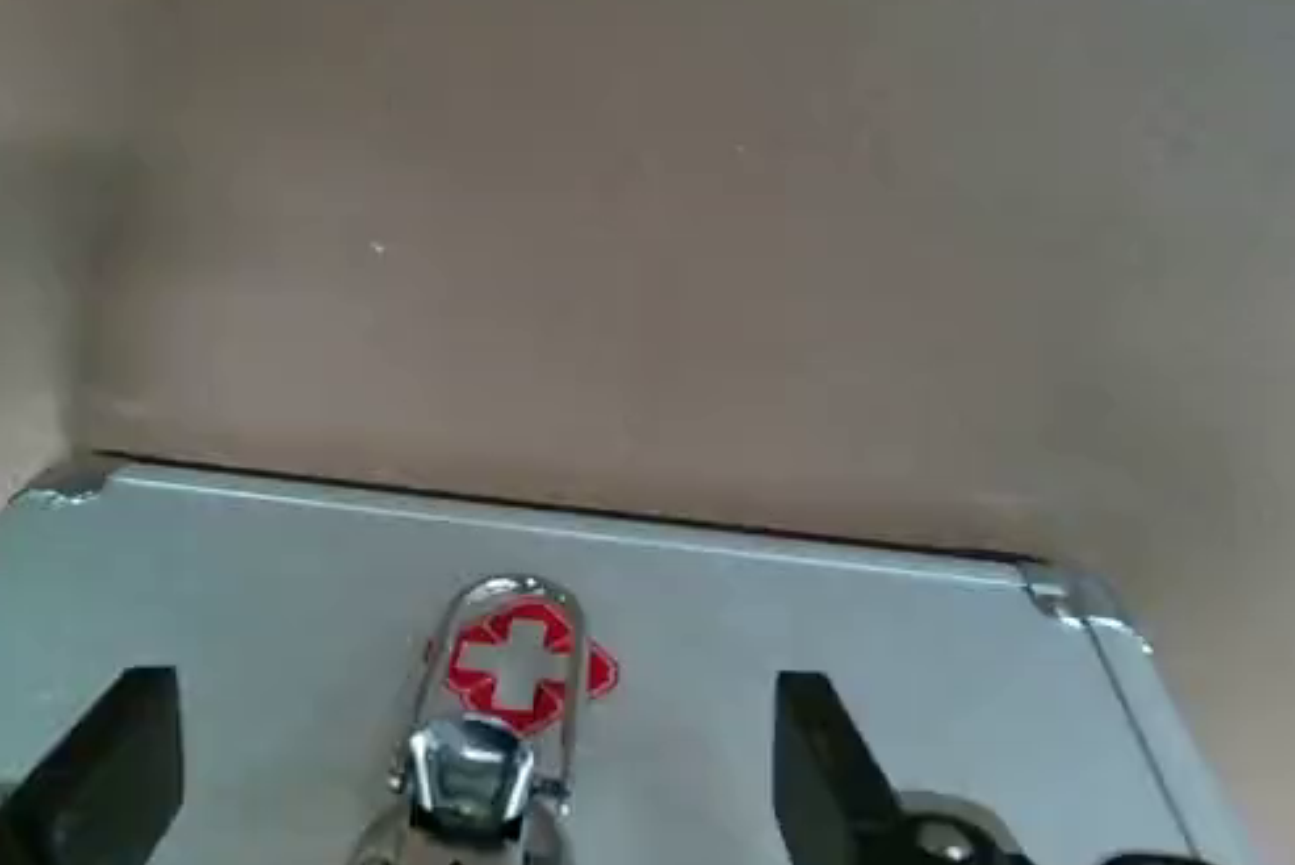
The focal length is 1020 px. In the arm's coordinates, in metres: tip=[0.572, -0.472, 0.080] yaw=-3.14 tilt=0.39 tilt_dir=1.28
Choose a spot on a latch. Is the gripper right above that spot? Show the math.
Latch: at (479, 774)
Spot straight below the gripper: (550, 404)
Error right in the picture ≈ 0.000 m
Error up in the picture ≈ -0.009 m
Picture right, in the arm's axes = (cos(yaw), sin(yaw)) = (cos(-3.14), sin(-3.14)) = (-1.000, -0.002)
Picture up, in the arm's axes = (-sin(yaw), cos(yaw)) = (0.002, -1.000)
Move = error right · picture right + error up · picture up = 0.000 · (-1.000, -0.002) + (-0.009) · (0.002, -1.000) = (0.000, 0.009) m
New position = tip + move = (0.572, -0.472) + (0.000, 0.009) = (0.572, -0.463) m
Length of the move = √(0.000² + 0.009²) = 0.009 m
Lined up (within 0.02 m)? 0.009 < 0.02, so yes
